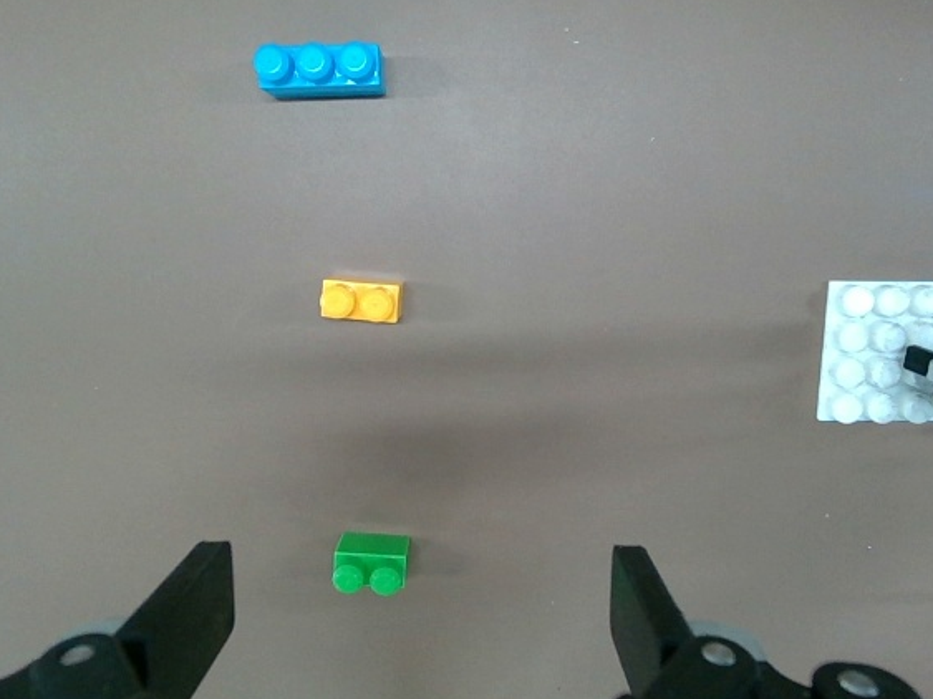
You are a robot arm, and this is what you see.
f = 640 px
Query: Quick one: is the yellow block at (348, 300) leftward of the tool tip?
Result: Yes
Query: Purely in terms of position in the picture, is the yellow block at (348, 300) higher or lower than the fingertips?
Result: Higher
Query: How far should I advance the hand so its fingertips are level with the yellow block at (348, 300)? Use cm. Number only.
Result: 35.7
